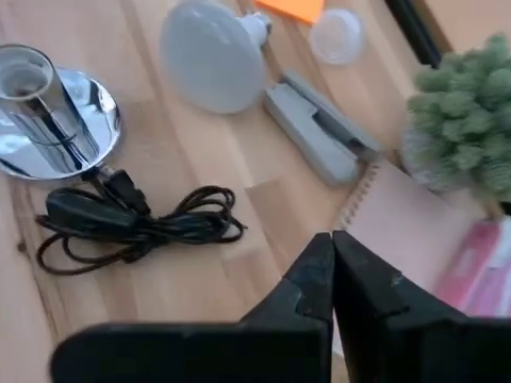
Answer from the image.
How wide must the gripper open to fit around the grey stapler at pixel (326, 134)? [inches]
2.0

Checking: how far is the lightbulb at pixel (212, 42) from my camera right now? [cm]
27.2

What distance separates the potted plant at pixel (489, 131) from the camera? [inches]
10.6

